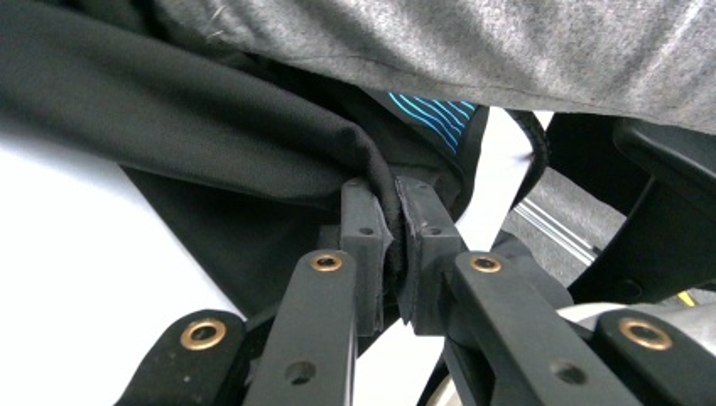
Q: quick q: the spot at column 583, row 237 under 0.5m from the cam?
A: no
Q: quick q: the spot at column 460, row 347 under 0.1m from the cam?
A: yes
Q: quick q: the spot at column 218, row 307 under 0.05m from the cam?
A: no
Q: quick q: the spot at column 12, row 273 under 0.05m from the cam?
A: no
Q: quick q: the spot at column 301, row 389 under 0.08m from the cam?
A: yes
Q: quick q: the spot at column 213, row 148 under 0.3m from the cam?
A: yes
